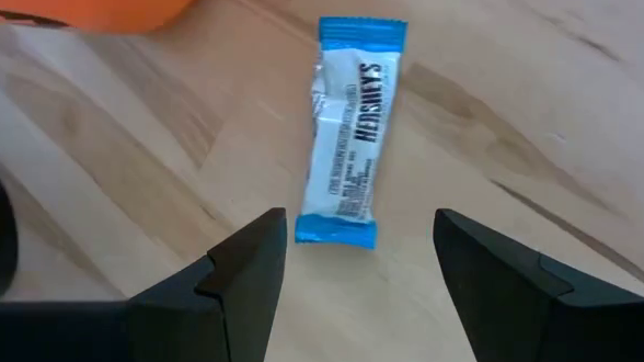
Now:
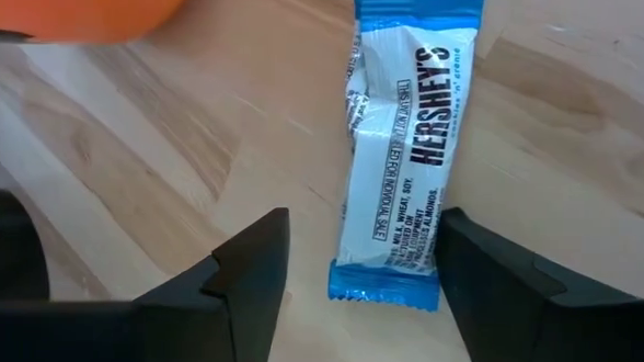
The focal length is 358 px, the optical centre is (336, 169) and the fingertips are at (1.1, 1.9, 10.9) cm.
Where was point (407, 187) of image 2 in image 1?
[352, 157]
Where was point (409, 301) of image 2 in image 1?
[352, 242]
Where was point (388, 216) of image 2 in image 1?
[339, 177]
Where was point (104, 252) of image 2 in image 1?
[84, 218]
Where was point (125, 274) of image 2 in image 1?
[105, 239]
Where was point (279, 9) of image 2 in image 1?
[262, 23]
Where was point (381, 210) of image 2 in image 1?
[334, 172]
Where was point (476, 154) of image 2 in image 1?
[398, 136]
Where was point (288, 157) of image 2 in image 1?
[261, 135]
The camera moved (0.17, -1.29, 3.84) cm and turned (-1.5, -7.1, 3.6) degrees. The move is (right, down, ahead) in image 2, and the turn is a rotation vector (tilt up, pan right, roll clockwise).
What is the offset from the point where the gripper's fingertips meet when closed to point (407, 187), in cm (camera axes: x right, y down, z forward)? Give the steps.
Match in image 1: (352, 157)
Lens distortion: small
With the camera's turn undone = (352, 157) rotated by (1.5, 7.1, -3.6) degrees = (396, 145)
Disparity in y = 145 - 187 = -42 px
Pixels from centre = 145 - 169 = -24 px
Depth = (focal length * move down - pixels from centre * move ahead) / disparity = (358 * (-1.29) - (-24) * 3.84) / (-42) = (-461.82 - (-92.16)) / (-42) = -369.66 / (-42) = 8.8 cm
Right of the camera = (x - centre x) * depth / focal length = (407 - 336) * 8.8 / 358 = 1.7 cm
Down from the camera = (y - centre y) * depth / focal length = (187 - 169) * 8.8 / 358 = 0.4 cm
Offset = (right, down, depth) - fingertips = (1.7, 0.4, 8.8) - (1.1, 1.9, 10.9) = (0.6, -1.5, -2.1) cm
Between the fingers? no
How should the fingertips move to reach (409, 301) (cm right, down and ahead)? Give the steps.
Match in image 1: (352, 242)
Lens distortion: small
With the camera's turn undone = (352, 242) rotated by (1.5, 7.1, -3.6) degrees = (401, 231)
Disparity in y = 231 - 301 = -70 px
Pixels from centre = 231 - 169 = 62 px
Depth = (focal length * move down - pixels from centre * move ahead) / disparity = (358 * (-1.29) - 62 * 3.84) / (-70) = (-461.82 - 238.08) / (-70) = -699.9 / (-70) = 10.0 cm
Right of the camera = (x - centre x) * depth / focal length = (409 - 336) * 10.0 / 358 = 2.0 cm
Down from the camera = (y - centre y) * depth / focal length = (301 - 169) * 10.0 / 358 = 3.7 cm
Offset = (right, down, depth) - fingertips = (2.0, 3.7, 10.0) - (1.1, 1.9, 10.9) = (0.9, 1.8, -0.9) cm
Between the fingers? maybe
